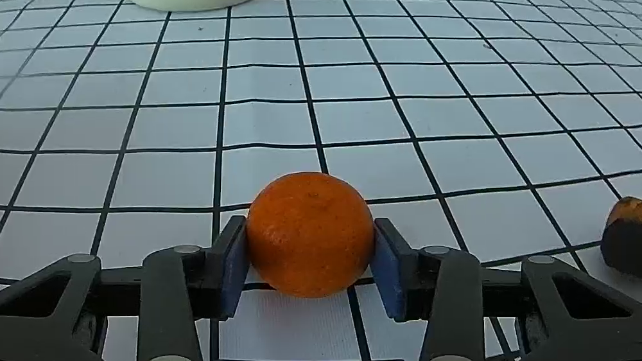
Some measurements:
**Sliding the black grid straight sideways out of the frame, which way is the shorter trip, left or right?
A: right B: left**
A

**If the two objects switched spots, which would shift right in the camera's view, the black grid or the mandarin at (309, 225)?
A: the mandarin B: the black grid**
A

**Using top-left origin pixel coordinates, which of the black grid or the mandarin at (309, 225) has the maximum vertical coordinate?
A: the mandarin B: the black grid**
A

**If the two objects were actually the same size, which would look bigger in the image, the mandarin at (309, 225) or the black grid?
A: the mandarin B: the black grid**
A

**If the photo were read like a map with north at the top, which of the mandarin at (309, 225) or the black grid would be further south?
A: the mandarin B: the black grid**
A

